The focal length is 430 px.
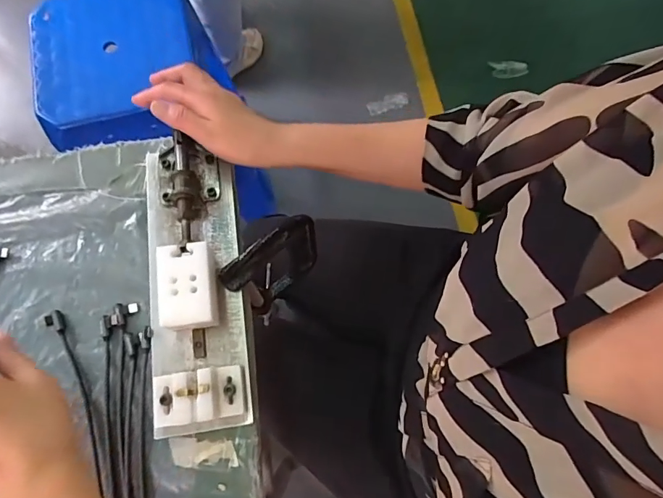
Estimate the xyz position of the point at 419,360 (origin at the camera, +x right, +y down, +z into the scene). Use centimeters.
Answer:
(8.4, 10.5, 40.2)

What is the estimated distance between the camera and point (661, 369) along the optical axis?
182mm

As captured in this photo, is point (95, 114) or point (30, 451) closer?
point (30, 451)

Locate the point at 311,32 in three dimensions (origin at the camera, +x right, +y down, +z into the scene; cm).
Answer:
(-8.4, -92.9, 183.2)

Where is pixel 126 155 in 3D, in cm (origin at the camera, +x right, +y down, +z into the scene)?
(-21.0, -9.6, 44.0)

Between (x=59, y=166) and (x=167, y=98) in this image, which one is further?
(x=59, y=166)

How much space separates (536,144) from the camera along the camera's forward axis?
0.34 metres

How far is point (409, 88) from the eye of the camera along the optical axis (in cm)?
193.2

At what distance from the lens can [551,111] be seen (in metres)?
0.33

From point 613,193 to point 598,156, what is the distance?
0.03 metres

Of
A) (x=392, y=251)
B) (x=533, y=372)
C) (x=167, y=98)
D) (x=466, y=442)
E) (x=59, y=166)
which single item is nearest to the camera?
(x=533, y=372)

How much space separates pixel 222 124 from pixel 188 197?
0.236ft

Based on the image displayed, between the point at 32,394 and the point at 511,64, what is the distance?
1.61 m

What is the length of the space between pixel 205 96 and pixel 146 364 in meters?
0.24

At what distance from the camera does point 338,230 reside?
0.63 m

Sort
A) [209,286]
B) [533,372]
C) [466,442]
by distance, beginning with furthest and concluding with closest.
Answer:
1. [209,286]
2. [466,442]
3. [533,372]

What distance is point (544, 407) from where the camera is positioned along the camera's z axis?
22.7 centimetres

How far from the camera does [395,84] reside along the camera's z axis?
192.4cm

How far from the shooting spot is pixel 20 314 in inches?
15.40

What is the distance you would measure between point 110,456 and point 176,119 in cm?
29.5

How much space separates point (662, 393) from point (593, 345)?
3.7 centimetres

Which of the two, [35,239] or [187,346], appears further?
[35,239]

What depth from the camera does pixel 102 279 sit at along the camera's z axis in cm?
40.1
